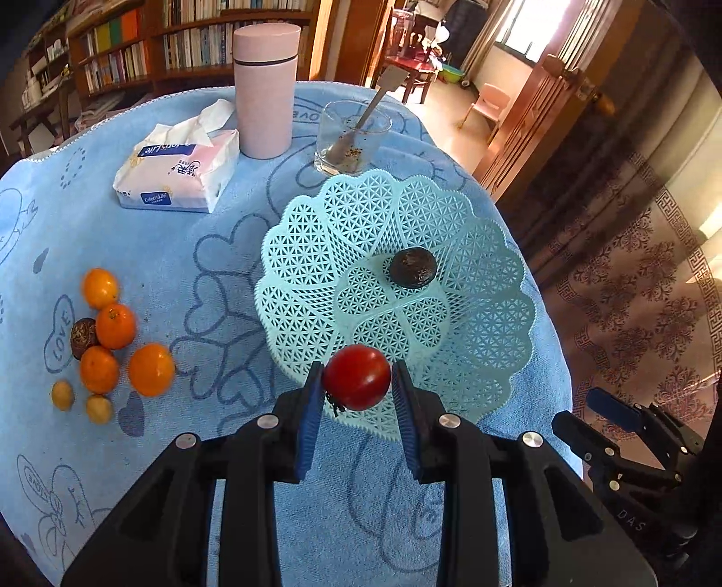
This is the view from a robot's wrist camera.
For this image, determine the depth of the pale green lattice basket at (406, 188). 23.9 cm
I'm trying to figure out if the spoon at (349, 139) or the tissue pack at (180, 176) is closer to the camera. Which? the tissue pack
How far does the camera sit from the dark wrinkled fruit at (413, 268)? 22.2 cm
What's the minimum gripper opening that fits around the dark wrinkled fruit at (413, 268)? 4.2 cm
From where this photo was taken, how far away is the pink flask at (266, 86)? 20.0 cm
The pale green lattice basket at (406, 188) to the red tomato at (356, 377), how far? 19.3 cm
